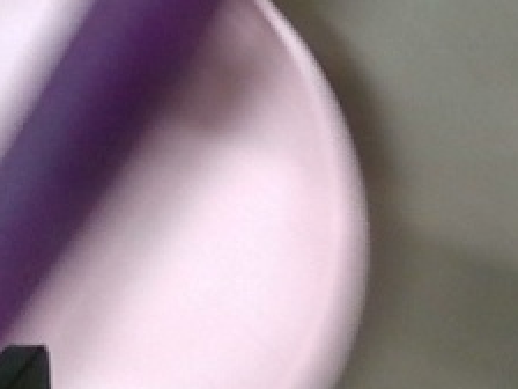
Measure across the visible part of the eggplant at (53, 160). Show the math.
Physical span ≈ 2.8 cm
Edges: (13, 136), (104, 191)
Apparent span = √((104 - 13)² + (191 - 136)²) = 106 px
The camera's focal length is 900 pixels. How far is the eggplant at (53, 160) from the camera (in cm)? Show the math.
Depth = focal length × physical span / apparent span = 900 × 2.8 / 106 = 23.8 cm
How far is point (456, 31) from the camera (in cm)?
26.8
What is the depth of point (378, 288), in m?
0.278
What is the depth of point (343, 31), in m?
0.274
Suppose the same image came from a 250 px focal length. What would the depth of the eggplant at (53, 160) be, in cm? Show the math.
Depth = focal length × physical span / apparent span = 250 × 2.8 / 106 = 6.6 cm
